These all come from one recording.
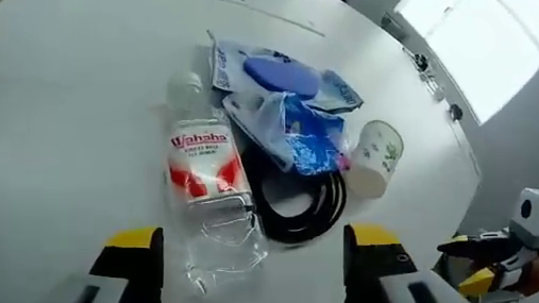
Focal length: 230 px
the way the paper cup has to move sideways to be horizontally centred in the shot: left.
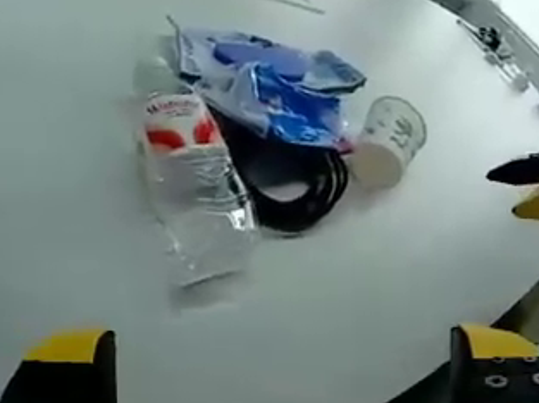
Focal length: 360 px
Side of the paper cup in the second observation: right.
